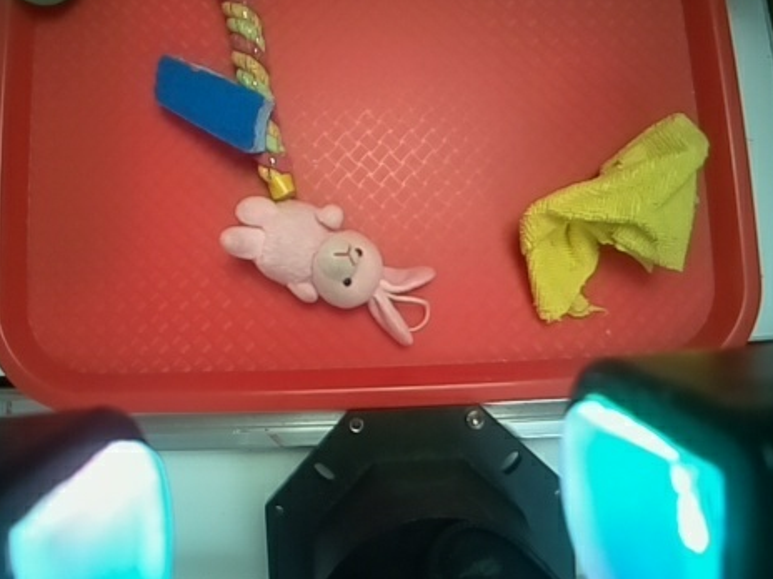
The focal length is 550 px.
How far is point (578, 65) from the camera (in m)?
0.305
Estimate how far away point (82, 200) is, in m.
0.295
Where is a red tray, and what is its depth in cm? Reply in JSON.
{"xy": [532, 42], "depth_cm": 30.6}
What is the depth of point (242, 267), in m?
0.292
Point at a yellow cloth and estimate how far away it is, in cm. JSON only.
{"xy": [618, 213], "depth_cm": 24.7}
